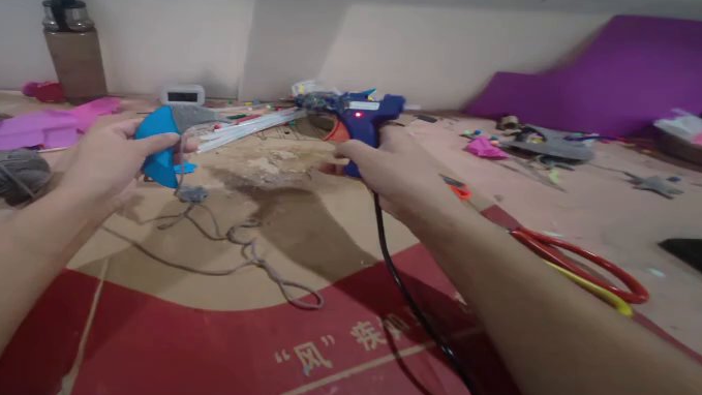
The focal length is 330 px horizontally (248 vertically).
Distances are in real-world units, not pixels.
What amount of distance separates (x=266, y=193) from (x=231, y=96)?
0.367 meters

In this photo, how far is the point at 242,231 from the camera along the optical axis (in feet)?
1.079

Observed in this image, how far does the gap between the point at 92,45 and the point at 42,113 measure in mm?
178

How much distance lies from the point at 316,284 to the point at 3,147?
1.507 feet

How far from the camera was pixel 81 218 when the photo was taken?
195 millimetres

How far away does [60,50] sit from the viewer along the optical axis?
36.3cm

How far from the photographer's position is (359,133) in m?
0.325

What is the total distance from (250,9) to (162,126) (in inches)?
13.56

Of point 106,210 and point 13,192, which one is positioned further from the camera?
point 13,192

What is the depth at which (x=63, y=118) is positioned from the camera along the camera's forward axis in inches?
14.26

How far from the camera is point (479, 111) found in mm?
809

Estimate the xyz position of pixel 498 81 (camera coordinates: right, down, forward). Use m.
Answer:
(0.278, -0.313, 0.777)

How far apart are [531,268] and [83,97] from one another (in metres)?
0.665

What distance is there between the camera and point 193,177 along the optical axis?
1.231 feet

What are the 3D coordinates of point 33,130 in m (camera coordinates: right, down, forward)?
(-0.444, -0.116, 0.338)

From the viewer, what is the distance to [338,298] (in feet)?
1.014

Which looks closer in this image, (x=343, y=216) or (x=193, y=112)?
(x=193, y=112)

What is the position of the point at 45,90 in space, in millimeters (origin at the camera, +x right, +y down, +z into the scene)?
(-541, -250, 423)

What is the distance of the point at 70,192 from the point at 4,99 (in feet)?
1.691

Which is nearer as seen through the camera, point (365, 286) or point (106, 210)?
point (106, 210)

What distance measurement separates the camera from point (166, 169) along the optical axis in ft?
0.895
